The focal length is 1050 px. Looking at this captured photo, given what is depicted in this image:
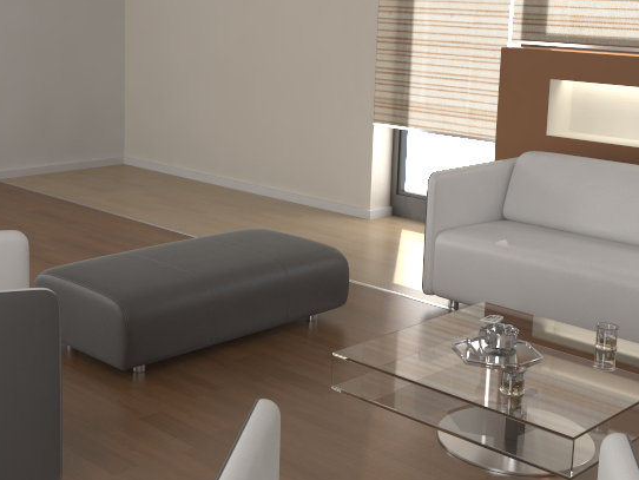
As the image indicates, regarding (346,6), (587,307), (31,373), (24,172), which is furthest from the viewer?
(24,172)

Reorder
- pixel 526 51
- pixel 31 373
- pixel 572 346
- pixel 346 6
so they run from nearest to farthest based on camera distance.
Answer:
pixel 31 373
pixel 572 346
pixel 526 51
pixel 346 6

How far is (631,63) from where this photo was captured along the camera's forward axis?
548 centimetres

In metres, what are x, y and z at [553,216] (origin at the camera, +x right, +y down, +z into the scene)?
(1.15, -0.12, 5.22)

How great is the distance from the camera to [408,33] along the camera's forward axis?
6.53m

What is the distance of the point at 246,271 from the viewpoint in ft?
14.5

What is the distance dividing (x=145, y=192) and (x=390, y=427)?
13.9 feet

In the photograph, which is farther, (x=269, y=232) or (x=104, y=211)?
(x=104, y=211)

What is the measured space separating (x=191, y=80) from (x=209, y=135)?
456 mm

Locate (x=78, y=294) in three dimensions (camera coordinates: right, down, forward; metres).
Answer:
(-0.95, 0.21, 4.12)

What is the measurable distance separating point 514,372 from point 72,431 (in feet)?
4.90

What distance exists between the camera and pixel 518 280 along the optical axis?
4747 millimetres

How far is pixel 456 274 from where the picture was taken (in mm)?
4972

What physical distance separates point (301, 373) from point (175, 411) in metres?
0.62

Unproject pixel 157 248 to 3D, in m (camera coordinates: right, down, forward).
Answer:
(-0.73, 0.04, 4.66)

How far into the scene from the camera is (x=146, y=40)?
8.32 meters

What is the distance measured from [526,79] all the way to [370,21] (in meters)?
1.27

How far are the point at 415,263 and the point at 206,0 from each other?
3.01 metres

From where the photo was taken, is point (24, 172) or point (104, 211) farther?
point (24, 172)

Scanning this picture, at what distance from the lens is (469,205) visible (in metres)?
5.21

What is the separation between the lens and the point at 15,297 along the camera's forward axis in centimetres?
289

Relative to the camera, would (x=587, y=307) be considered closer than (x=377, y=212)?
Yes

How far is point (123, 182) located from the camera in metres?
7.95
